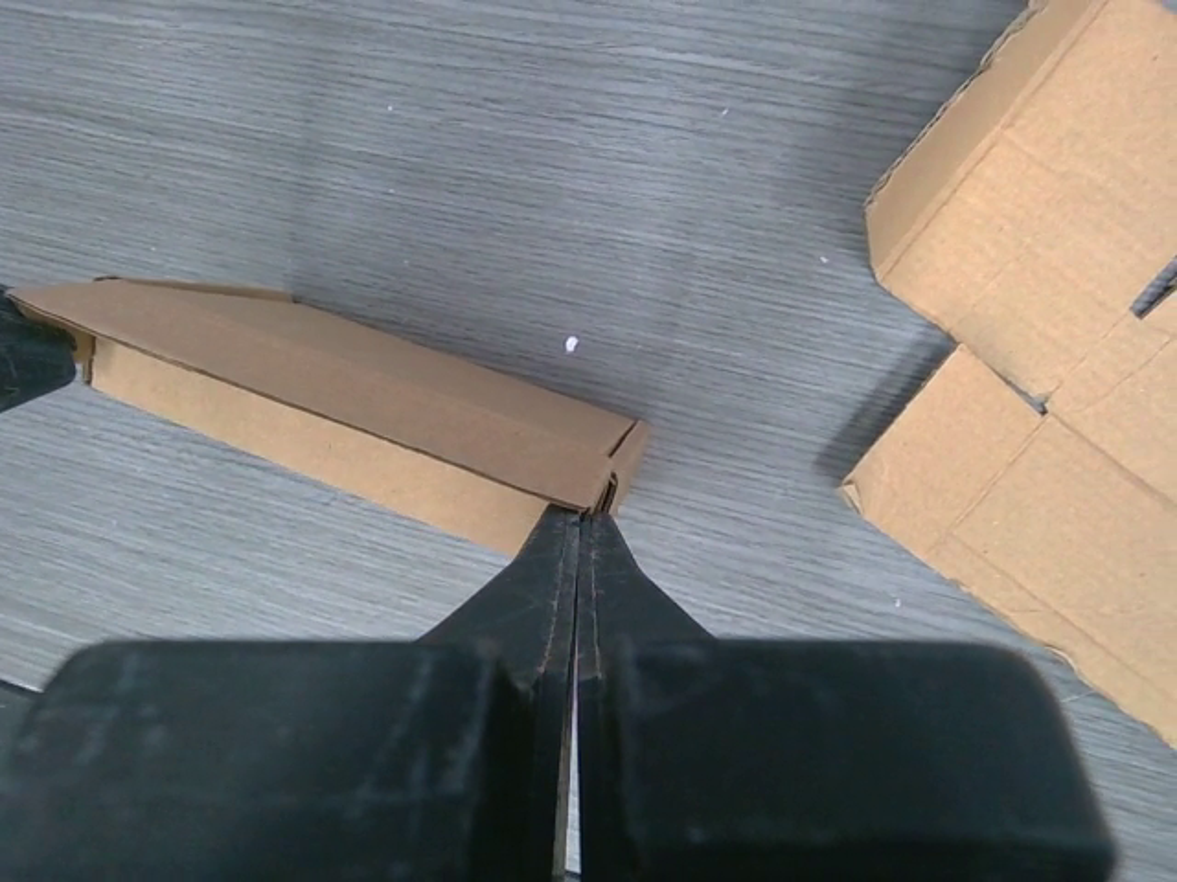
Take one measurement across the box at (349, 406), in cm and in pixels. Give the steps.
Actual size ≈ 13.6 cm
Opposite edges: (25, 290), (617, 503)
Size in the image = √((617 − 25)² + (503 − 290)²) = 629 px
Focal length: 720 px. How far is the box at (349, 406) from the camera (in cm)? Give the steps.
Depth = focal length × actual size ÷ size in the image = 720 × 13.6 ÷ 629 = 15.6 cm
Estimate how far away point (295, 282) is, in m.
0.246
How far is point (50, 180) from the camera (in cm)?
25.5
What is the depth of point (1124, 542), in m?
0.211
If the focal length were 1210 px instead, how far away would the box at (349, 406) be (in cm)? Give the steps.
Depth = focal length × actual size ÷ size in the image = 1210 × 13.6 ÷ 629 = 26.2 cm
